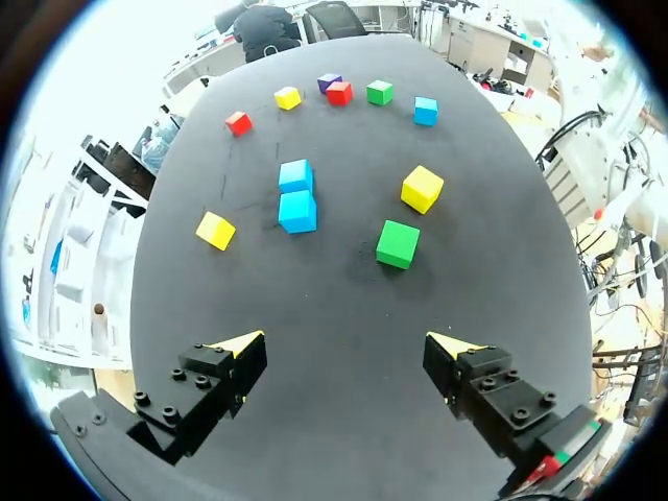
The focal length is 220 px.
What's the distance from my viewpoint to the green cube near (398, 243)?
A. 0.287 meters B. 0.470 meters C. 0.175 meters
C
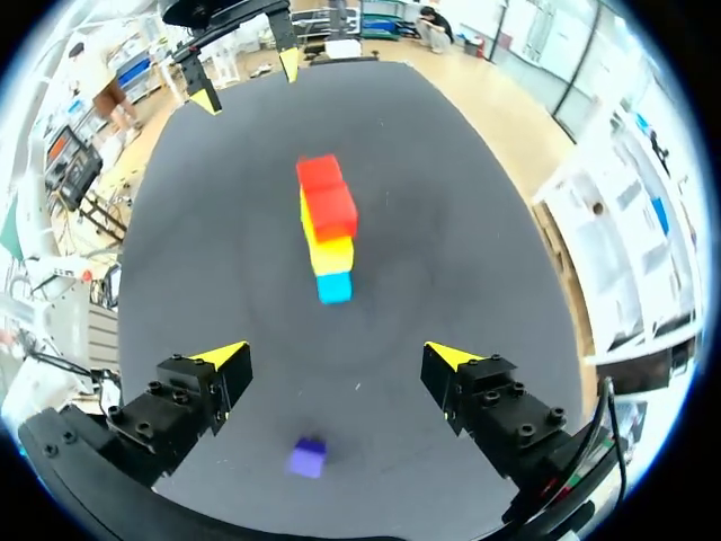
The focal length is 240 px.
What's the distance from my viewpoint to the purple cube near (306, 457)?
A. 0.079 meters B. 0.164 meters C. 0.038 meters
B
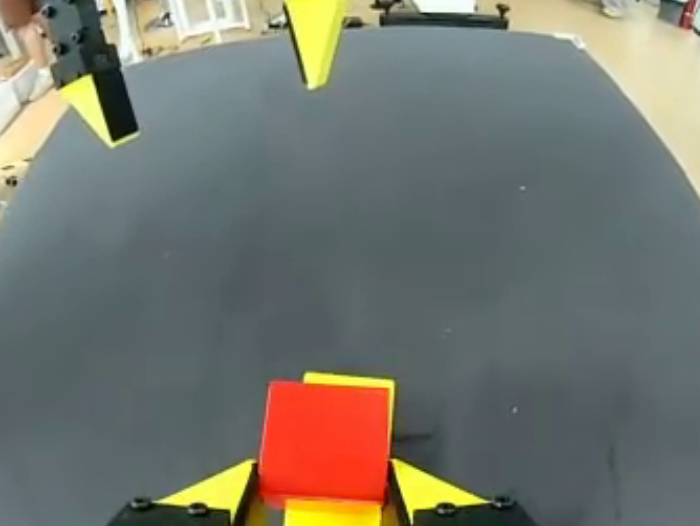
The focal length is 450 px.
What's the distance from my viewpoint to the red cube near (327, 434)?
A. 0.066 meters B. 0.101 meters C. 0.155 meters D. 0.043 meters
B
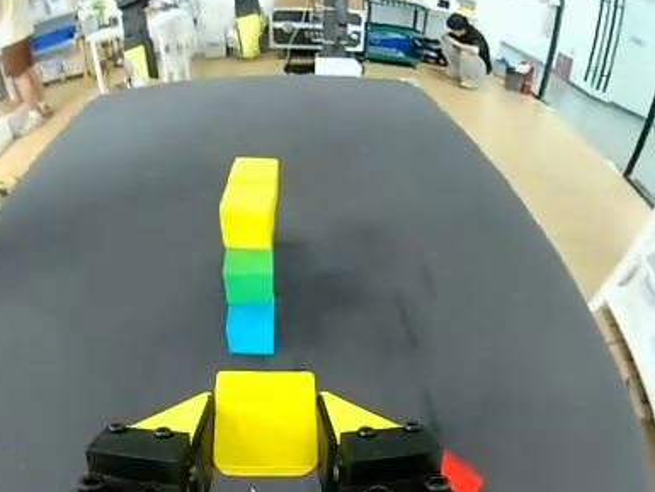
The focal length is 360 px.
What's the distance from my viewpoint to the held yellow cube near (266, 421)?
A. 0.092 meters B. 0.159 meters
A
